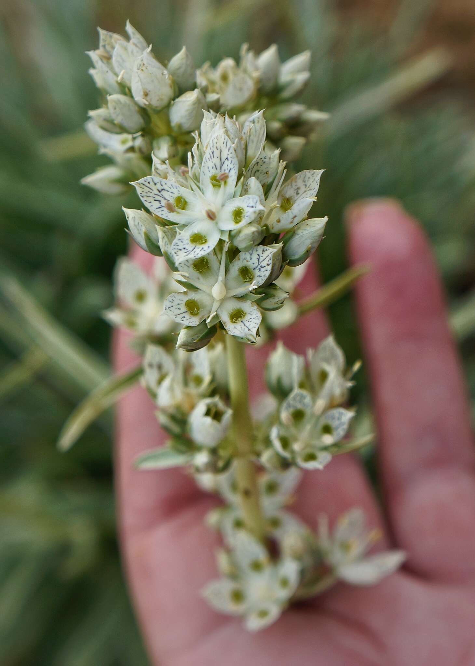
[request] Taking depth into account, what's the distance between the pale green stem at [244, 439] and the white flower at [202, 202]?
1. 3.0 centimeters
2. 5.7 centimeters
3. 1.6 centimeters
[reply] 2
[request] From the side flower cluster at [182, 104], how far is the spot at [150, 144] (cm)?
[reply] 1.2 centimeters
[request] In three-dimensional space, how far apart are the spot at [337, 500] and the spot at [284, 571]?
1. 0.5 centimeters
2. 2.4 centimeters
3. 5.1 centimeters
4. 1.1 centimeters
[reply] 3
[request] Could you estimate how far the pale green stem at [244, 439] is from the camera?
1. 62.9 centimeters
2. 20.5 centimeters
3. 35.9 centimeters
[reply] 2
